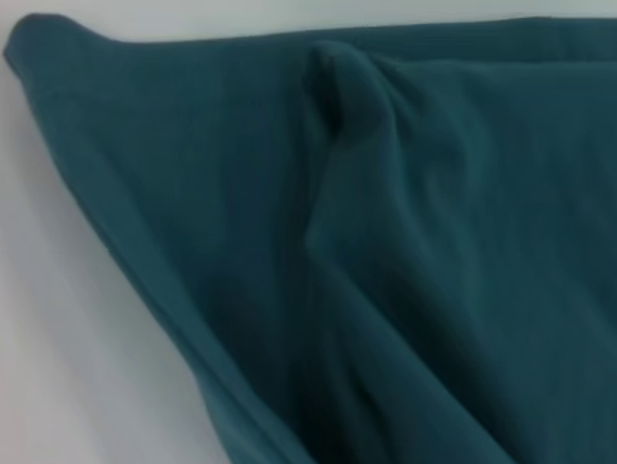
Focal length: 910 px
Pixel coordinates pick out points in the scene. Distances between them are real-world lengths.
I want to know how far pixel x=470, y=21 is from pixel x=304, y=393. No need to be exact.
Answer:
145 mm.
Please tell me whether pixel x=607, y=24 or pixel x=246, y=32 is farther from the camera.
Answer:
Pixel x=607, y=24.
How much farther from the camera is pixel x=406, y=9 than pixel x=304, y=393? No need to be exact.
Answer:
67 mm.
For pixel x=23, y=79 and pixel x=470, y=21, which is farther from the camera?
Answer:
Pixel x=470, y=21.
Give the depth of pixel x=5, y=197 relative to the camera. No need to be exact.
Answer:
222 mm.
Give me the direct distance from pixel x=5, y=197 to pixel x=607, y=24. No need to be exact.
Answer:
217 mm.
